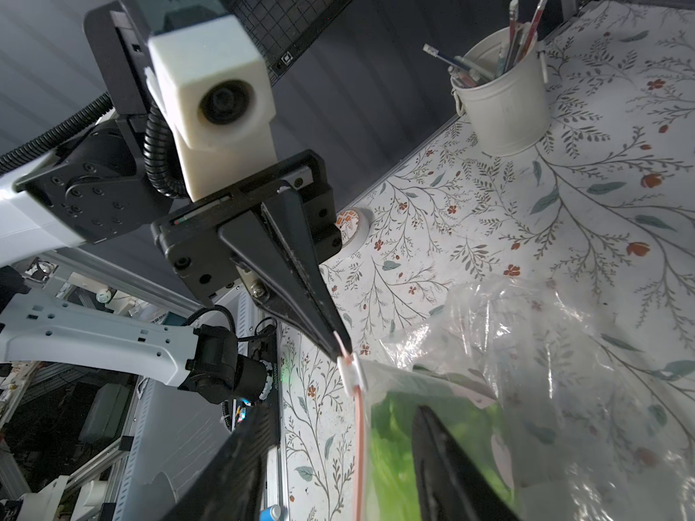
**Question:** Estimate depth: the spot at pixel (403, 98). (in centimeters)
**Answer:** Approximately 53.8 cm.

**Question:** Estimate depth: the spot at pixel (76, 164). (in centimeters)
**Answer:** Approximately 18.5 cm.

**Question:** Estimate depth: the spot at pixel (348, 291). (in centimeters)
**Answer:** Approximately 48.9 cm.

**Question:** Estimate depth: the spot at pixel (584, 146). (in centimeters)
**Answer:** Approximately 35.4 cm.

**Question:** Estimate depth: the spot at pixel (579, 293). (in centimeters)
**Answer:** Approximately 29.1 cm.

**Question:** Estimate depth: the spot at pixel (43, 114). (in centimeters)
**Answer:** Approximately 43.3 cm.

